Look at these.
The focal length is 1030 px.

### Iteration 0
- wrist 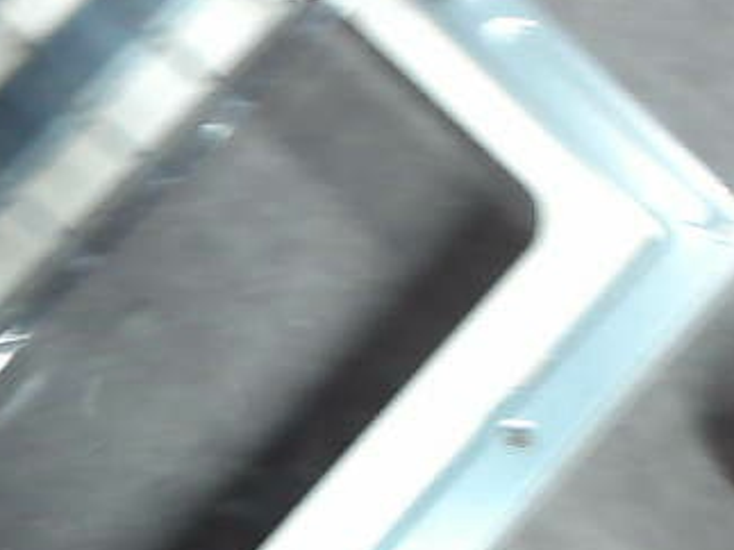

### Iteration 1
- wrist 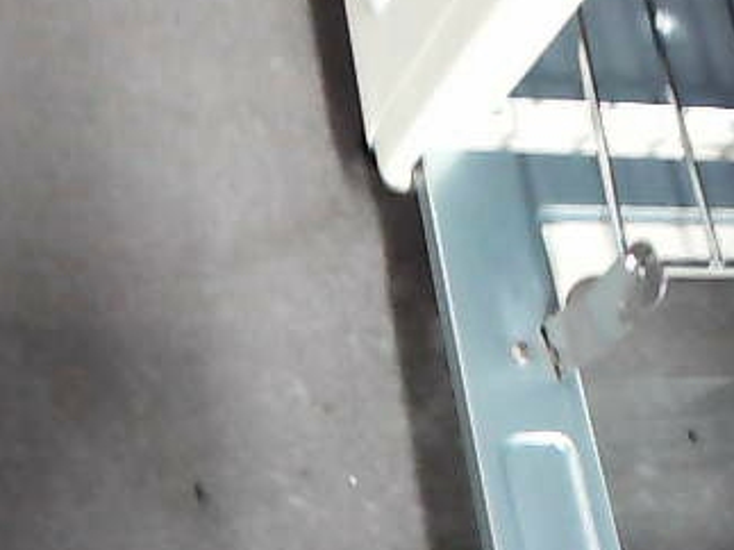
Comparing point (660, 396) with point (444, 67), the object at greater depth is point (660, 396).
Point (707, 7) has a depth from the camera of 350 millimetres.
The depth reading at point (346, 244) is 302 millimetres.
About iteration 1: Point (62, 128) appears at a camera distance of 287 millimetres.
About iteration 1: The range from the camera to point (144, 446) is 255 millimetres.
